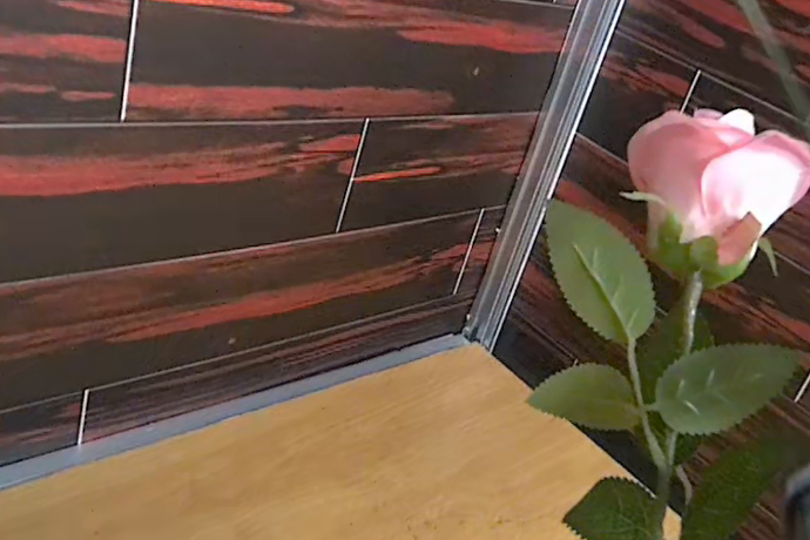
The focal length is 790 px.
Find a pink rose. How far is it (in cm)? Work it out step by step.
Pixel: (726, 180)
Edge pixels: (630, 140), (775, 220)
Size in the image = √((775 - 630)² + (220 - 140)²) = 166 px
Actual size ≈ 5.7 cm
Depth = focal length × actual size / size in the image = 790 × 5.7 / 166 = 27.1 cm
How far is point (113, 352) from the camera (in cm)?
62.8
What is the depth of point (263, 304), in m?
0.724
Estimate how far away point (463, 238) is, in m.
0.912
